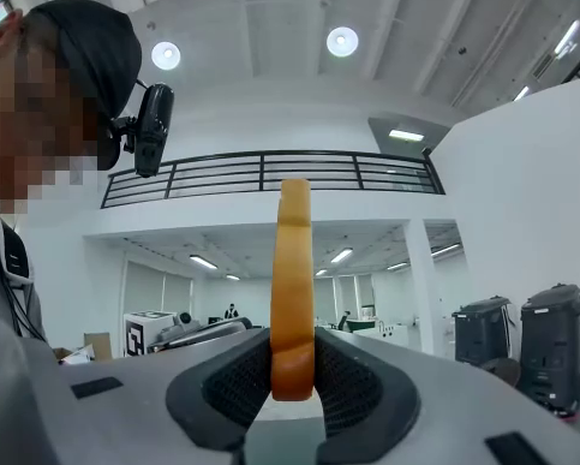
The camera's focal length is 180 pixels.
**Question:** which is deeper the spot at pixel (422, 303) or the spot at pixel (178, 147)
**Answer:** The spot at pixel (178, 147) is deeper.

**Question:** which one closer to camera, the spot at pixel (322, 180) or the spot at pixel (187, 129)?
**Answer:** It looks like the spot at pixel (322, 180) is nearer.

**Question:** Of the spot at pixel (270, 144) and the spot at pixel (428, 219), which has the smaller depth?
**Answer:** The spot at pixel (428, 219) is closest.

**Question:** Guess how far the spot at pixel (309, 148) is from the lens. Use centimeters.
**Answer:** Maybe 309 cm.

**Question:** Distance, the spot at pixel (309, 148) to the spot at pixel (270, 144) (centimeters)?
**Answer:** 69 cm or so.

**Question:** The spot at pixel (178, 147) to the spot at pixel (187, 129), how far (centimeters)?
**Answer:** Straight line: 50 cm.

